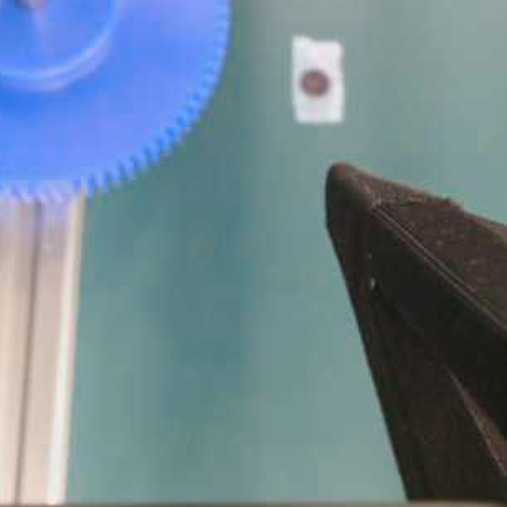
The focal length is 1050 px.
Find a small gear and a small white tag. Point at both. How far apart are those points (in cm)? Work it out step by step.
Small gear: at (35, 5), depth ~ 33.3 cm
Small white tag: at (317, 91), depth ~ 40.5 cm
Difference across the image ~ 10.1 cm
Depth difference = 40.5 - 33.3 = 7.2 cm
Distance = sqrt(difference across the image**2 + depth difference**2) = sqrt(10.1**2 + 7.2**2) = 12.4 cm
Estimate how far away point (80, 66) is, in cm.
33.5
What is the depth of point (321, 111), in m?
0.403
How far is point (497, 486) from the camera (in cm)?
12.1
